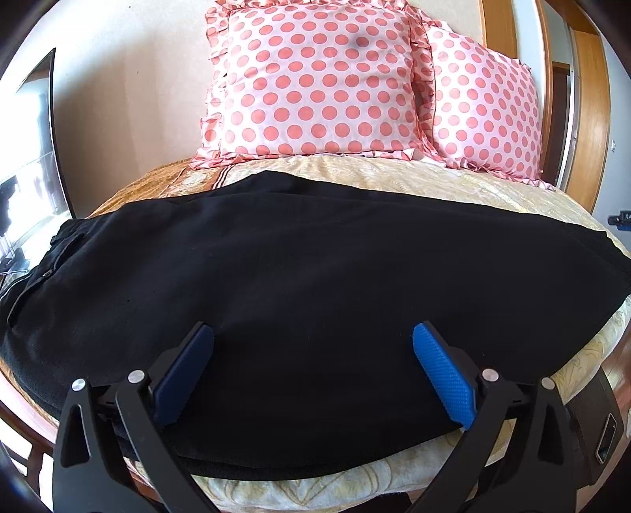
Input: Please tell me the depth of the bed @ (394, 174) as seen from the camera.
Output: Around 348 mm.
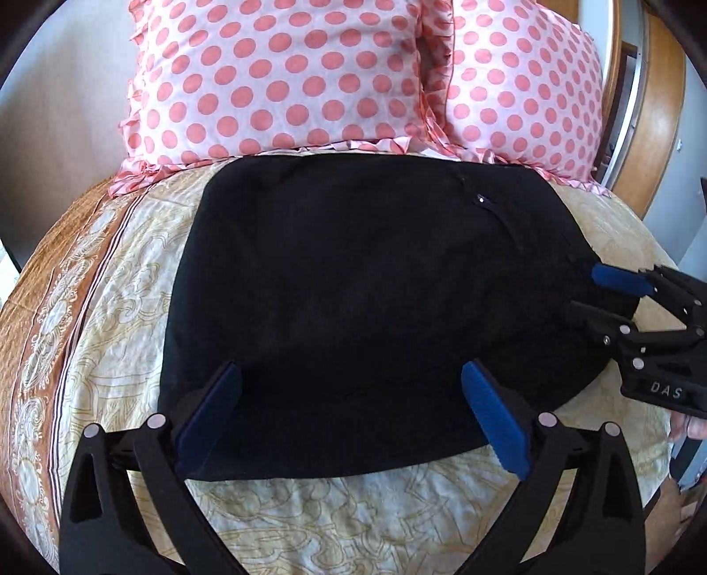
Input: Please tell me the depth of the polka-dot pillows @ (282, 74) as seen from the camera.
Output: Around 246 mm.
